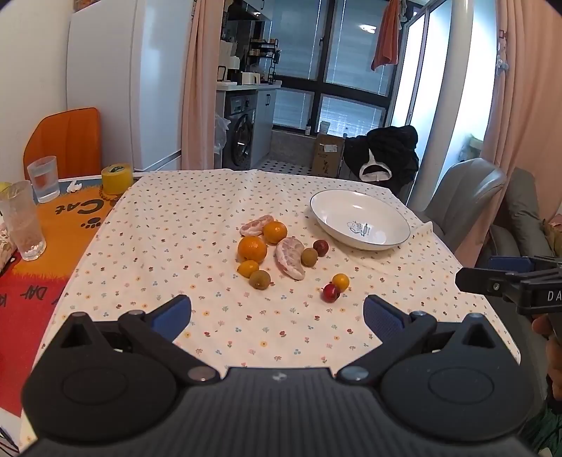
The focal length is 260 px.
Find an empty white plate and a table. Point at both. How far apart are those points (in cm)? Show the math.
Empty white plate: at (362, 200), depth ~ 56.3 cm
Table: at (176, 225), depth ~ 44.1 cm
Offset across the image ~ 37.4 cm
Depth offset = 56.3 - 44.1 = 12.2 cm
Straight-line distance = sqrt(offset across the image**2 + depth offset**2) = sqrt(37.4**2 + 12.2**2) = 39.3 cm
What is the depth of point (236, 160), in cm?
199.1
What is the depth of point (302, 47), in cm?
236.5
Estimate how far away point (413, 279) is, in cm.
39.9
